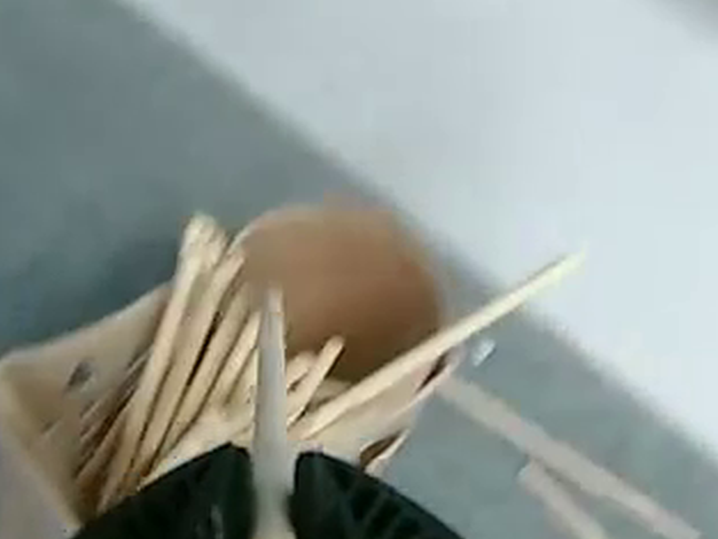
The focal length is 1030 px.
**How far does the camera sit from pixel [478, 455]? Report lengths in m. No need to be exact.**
Around 0.51 m.

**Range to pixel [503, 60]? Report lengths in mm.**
Around 534 mm.

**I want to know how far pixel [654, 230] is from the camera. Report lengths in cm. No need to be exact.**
Around 53 cm.

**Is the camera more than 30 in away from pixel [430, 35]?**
No.

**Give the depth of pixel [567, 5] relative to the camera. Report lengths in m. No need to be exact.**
Around 0.50 m.

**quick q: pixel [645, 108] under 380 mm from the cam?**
No.

